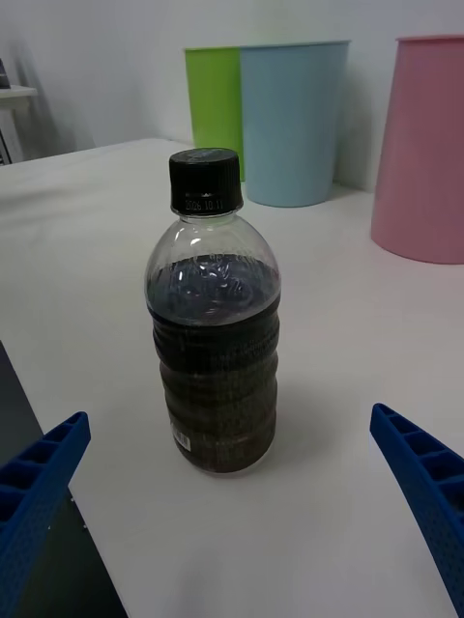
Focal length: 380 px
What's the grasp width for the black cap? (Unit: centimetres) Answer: The real width of the black cap is roughly 2.8 centimeters.
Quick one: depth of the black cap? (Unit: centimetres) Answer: The z-distance from the camera to the black cap is 15.1 centimeters.
